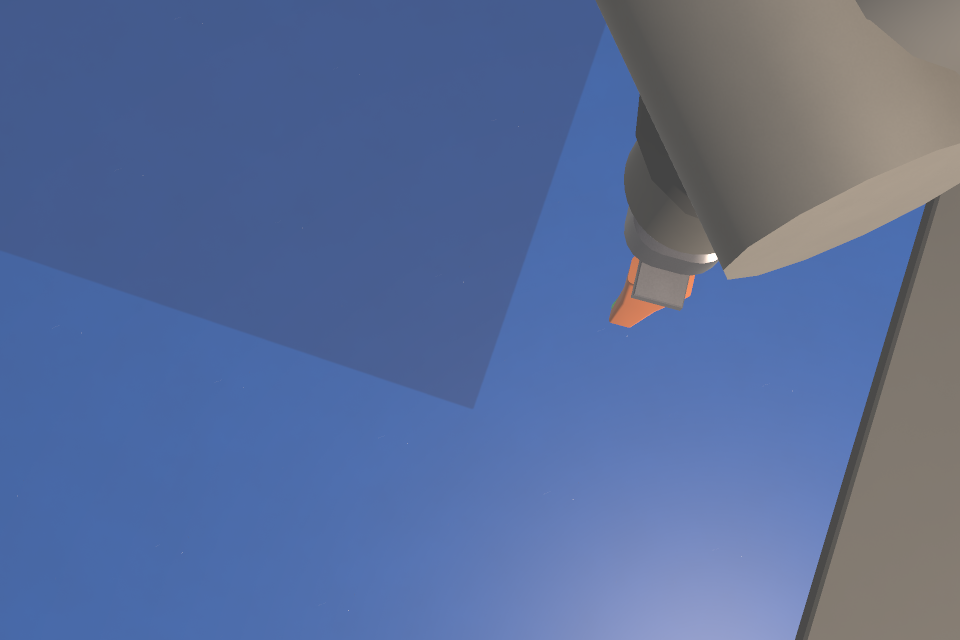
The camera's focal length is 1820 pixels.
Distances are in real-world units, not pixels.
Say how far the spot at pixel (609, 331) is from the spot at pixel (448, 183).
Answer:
Measured point to point, the spot at pixel (609, 331) and the spot at pixel (448, 183) are 0.20 m apart.
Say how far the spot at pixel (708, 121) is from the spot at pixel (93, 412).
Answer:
Measured point to point, the spot at pixel (708, 121) and the spot at pixel (93, 412) are 1.11 m apart.
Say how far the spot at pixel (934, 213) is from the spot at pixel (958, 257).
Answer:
Measured point to point, the spot at pixel (934, 213) and the spot at pixel (958, 257) are 0.03 m apart.
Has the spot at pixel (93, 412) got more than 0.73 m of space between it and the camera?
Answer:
yes
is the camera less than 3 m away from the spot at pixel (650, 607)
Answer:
yes
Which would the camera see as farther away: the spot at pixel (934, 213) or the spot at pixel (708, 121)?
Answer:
Comparing how far the spot at pixel (934, 213) and the spot at pixel (708, 121) are from the camera, the farther is the spot at pixel (934, 213).
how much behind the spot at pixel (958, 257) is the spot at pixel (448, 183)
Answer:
The distance from the camera to the spot at pixel (448, 183) exceeds that to the spot at pixel (958, 257) by 0.66 m.
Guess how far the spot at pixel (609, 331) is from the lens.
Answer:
The camera sees the spot at pixel (609, 331) at a depth of 1.61 m.
